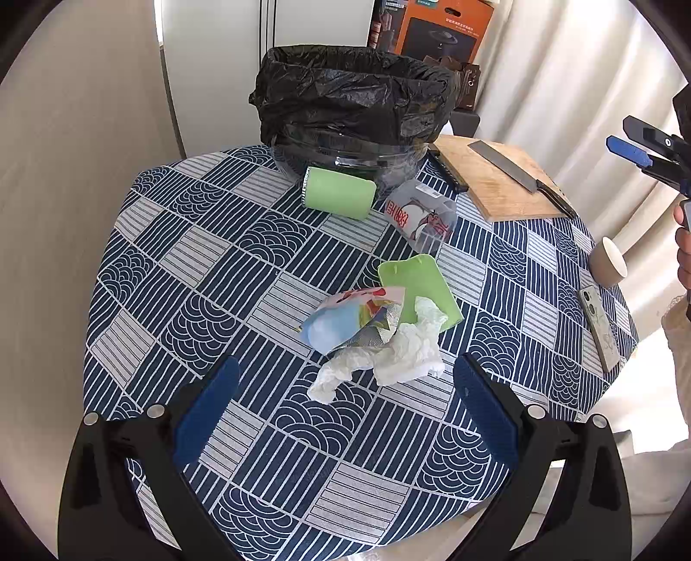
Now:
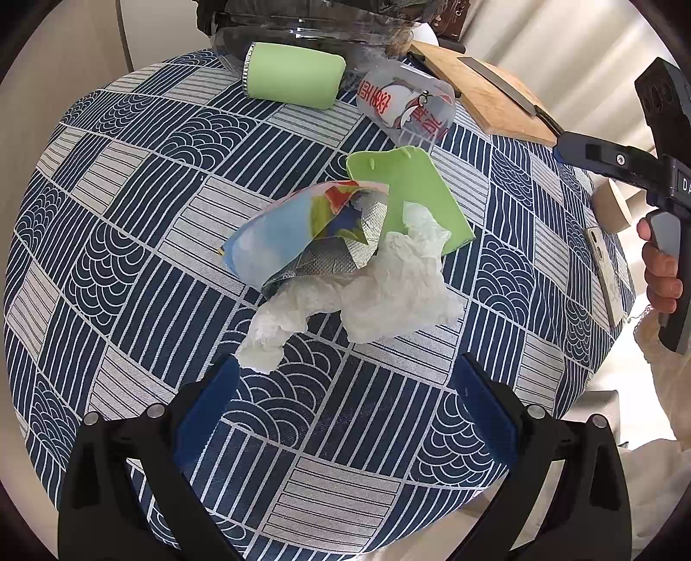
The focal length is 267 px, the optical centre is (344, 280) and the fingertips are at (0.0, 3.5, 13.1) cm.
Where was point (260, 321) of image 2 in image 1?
[324, 372]
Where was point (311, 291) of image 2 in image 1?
[355, 356]
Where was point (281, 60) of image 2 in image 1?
[330, 184]
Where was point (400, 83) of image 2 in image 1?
[415, 203]
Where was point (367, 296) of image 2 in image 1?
[389, 359]
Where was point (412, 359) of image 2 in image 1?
[420, 401]
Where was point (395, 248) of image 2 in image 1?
[404, 332]
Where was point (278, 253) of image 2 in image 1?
[339, 335]
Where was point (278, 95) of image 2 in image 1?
[327, 209]
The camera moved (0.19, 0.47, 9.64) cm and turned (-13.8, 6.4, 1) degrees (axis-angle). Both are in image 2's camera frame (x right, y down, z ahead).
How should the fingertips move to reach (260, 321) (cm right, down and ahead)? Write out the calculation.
Match in image 1: (324, 372)
Lens distortion: too large to triangulate
Depth by eye ≈ 13.1 cm
Right of the camera ≈ -4.3 cm
Down from the camera ≈ 2.1 cm
Offset = (right, down, depth) - fingertips = (-4.3, 2.1, 13.1) - (0.0, 3.5, 13.1) = (-4.3, -1.4, 0.0) cm
Between the fingers? maybe
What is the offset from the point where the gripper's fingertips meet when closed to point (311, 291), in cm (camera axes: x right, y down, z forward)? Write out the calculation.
Match in image 1: (355, 356)
Lens distortion: small
With the camera's turn undone = (355, 356) rotated by (13.8, -6.4, -1) degrees = (326, 290)
Shift in x = 326 - 311 = 15 px
Pixels from centre = 326 - 344 = -18 px
Depth = (focal length * move right - pixels from centre * move ahead) / shift = (267 * 0.19 - (-18) * 9.64) / 15 = (50.73 - (-173.52)) / 15 = 224.25 / 15 = 14.9 cm
Right of the camera = (x - centre x) * depth / focal length = (311 - 344) * 14.9 / 267 = -1.8 cm
Down from the camera = (y - centre y) * depth / focal length = (291 - 280) * 14.9 / 267 = 0.6 cm
Offset = (right, down, depth) - fingertips = (-1.8, 0.6, 14.9) - (0.0, 3.5, 13.1) = (-1.8, -2.9, 1.8) cm
Between the fingers? no
